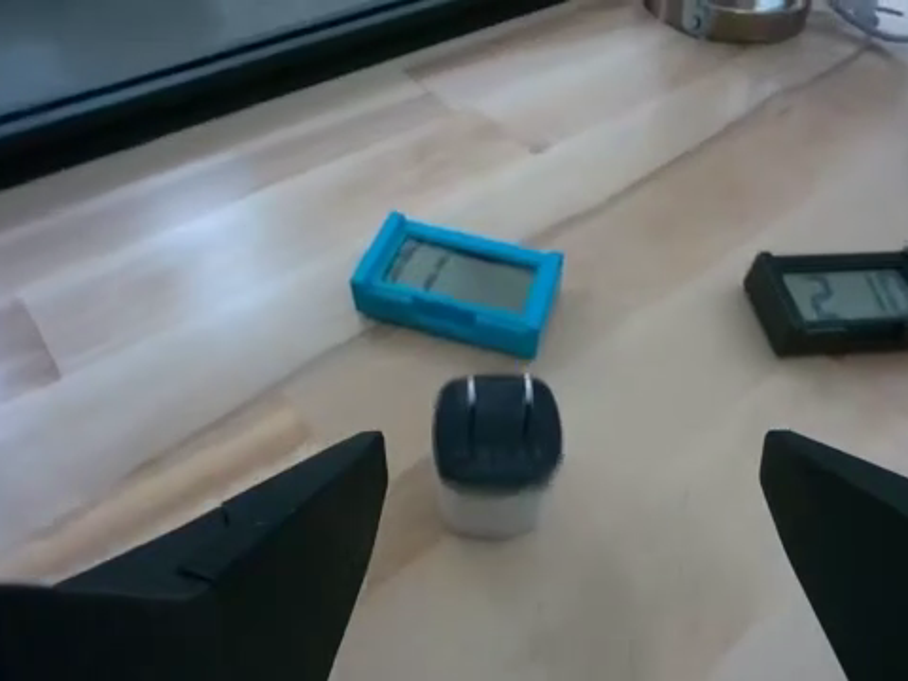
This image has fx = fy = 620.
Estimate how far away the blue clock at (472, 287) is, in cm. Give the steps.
Real size ≈ 6.1 cm
Edge pixels: (362, 260), (551, 307)
Apparent size = √((551 - 362)² + (307 - 260)²) = 195 px
Depth = focal length × real size / apparent size = 620 × 6.1 / 195 = 19.4 cm
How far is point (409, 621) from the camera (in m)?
0.149
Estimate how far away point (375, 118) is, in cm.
26.6
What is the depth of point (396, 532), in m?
0.161
